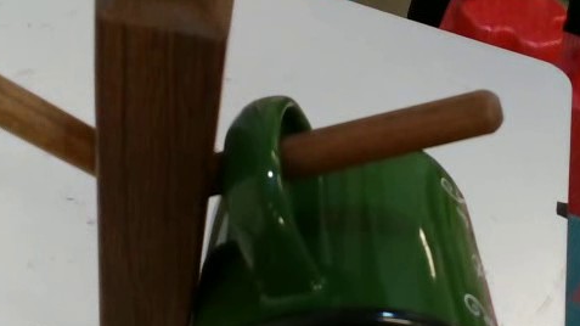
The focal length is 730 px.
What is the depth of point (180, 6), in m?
0.118
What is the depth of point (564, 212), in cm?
57.4
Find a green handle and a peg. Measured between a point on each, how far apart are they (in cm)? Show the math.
Green handle: at (269, 197), depth ≈ 14.6 cm
Peg: at (388, 135), depth ≈ 14.6 cm
Offset in the image plane ≈ 2.7 cm
Depth offset = 14.6 − 14.6 = 0.0 cm
Straight-line distance = √(offset in the image plane² + depth offset²) = √(2.7² + 0.0²) = 2.7 cm
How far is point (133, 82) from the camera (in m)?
0.123
